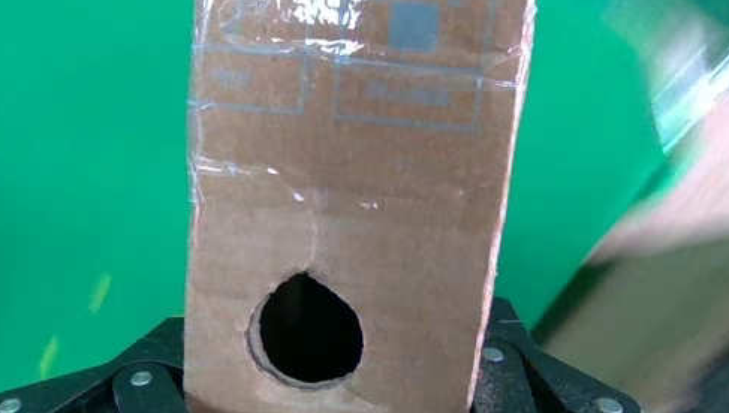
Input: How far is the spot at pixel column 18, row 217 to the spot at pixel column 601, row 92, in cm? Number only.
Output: 44.7
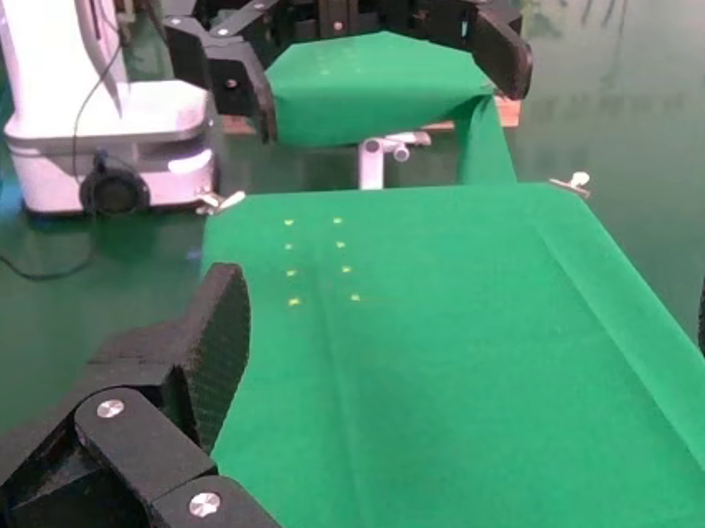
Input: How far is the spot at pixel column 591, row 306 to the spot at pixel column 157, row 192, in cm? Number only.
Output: 159.2
